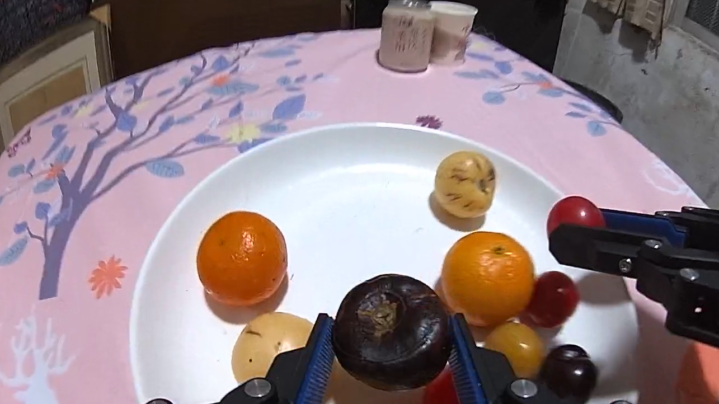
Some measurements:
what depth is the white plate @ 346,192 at The depth is 226 millimeters.
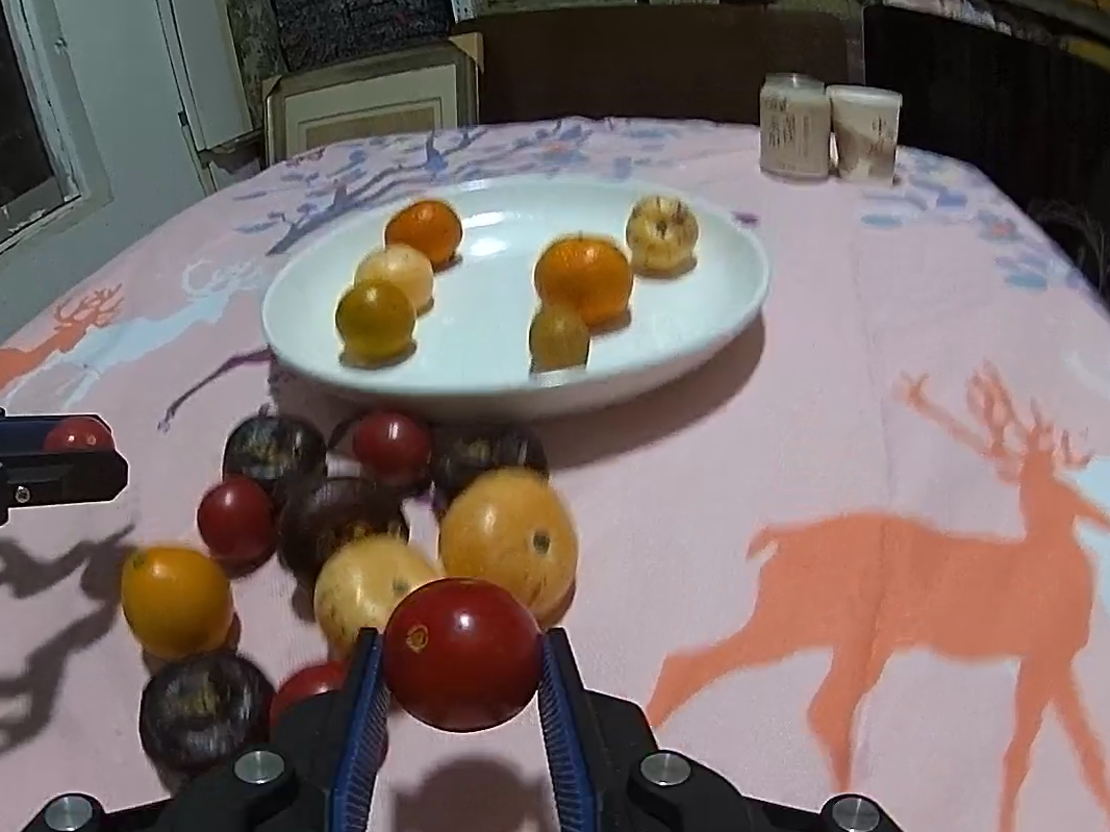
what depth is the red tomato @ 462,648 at The depth is 107 millimeters.
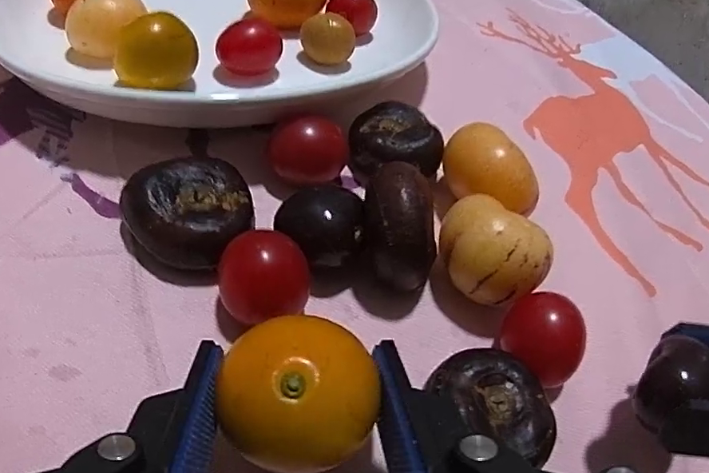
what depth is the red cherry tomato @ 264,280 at The depth is 137 millimeters.
